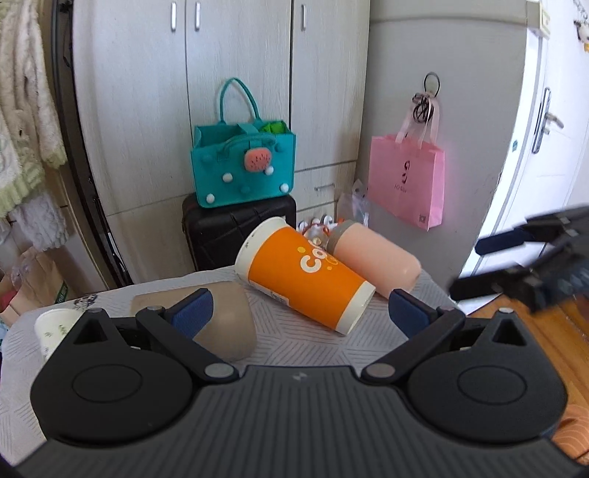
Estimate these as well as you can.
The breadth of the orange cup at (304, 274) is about 2.6 in.
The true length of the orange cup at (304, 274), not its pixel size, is 5.5 in.
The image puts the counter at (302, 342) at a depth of 10.4 in.
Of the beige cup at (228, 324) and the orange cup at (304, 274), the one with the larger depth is the orange cup.
